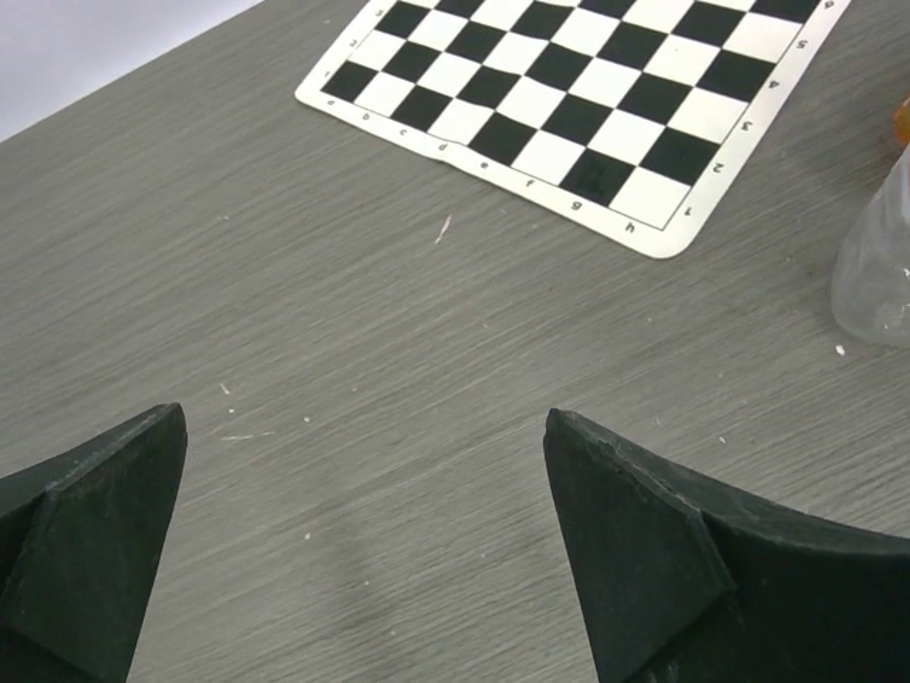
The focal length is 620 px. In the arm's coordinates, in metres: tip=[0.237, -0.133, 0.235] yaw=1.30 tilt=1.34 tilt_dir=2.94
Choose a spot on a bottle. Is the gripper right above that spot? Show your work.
Bottle: at (903, 281)
Going straight down, the gripper lands at: (471, 546)
Offset right in the picture ≈ 0.213 m
Offset up in the picture ≈ 0.100 m
Picture right, in the arm's axes = (cos(yaw), sin(yaw)) = (cos(1.30), sin(1.30)) = (0.267, 0.964)
Picture up, in the arm's axes = (-sin(yaw), cos(yaw)) = (-0.964, 0.267)
Move = offset right * picture right + offset up * picture up = 0.213 * (0.267, 0.964) + 0.100 * (-0.964, 0.267) = (-0.040, 0.232) m
New position = tip + move = (0.237, -0.133) + (-0.040, 0.232) = (0.197, 0.099) m
Length of the move = sqrt((-0.040)^2 + 0.232^2) = 0.235 m
Lined up (within 0.02 m)? 0.235 >= 0.02, so no
